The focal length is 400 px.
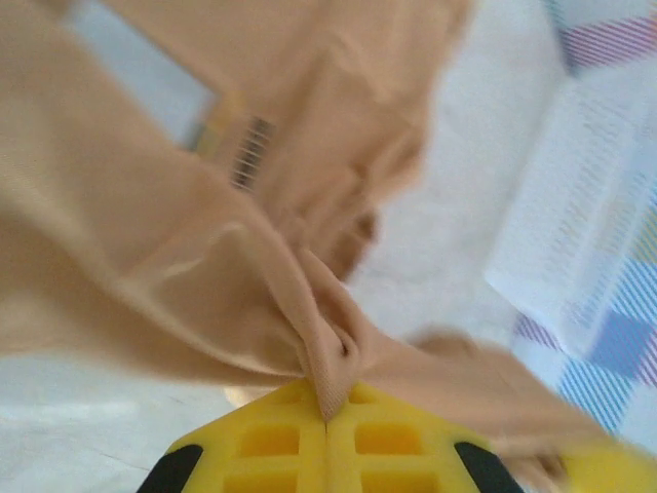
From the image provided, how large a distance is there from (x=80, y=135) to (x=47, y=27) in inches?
1.53

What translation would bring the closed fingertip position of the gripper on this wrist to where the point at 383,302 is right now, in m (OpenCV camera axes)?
(0.053, 0.013, 0.265)

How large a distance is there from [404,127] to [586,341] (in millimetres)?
495

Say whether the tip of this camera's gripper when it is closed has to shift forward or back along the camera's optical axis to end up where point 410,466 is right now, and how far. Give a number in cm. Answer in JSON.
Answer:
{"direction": "back", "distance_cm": 3.5}

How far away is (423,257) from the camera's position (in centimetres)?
38.6

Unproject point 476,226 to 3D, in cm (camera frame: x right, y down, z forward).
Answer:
(17.3, -2.4, 45.2)

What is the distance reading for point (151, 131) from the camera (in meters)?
0.18

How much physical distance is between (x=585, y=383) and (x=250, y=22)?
2.275ft

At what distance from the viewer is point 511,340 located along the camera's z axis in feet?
2.13

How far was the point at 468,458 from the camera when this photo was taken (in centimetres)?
5.9

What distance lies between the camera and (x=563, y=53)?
505mm

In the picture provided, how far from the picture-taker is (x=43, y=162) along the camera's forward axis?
0.15 m

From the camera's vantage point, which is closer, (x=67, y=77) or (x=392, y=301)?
(x=67, y=77)

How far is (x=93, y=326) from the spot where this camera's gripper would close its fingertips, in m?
0.12

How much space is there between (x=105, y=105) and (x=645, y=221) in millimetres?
756

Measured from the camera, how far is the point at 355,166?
0.911ft

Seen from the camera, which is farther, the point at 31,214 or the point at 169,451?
the point at 31,214

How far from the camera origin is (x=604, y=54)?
1.691 ft

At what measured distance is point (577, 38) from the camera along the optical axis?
50.5 cm

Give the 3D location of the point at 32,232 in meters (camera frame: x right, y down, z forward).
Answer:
(-0.110, -0.006, 0.152)

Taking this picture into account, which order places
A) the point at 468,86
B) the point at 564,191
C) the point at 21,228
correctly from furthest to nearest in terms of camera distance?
the point at 564,191
the point at 468,86
the point at 21,228

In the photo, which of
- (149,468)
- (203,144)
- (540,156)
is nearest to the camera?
(203,144)

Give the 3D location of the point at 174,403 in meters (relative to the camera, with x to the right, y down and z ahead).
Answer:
(-0.085, 0.089, 0.230)

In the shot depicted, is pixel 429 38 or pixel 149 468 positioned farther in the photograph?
pixel 429 38

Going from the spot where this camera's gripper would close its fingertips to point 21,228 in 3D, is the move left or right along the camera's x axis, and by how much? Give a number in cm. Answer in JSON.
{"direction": "left", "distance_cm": 11.4}

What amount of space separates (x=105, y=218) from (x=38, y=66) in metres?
0.06

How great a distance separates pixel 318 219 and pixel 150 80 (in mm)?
130
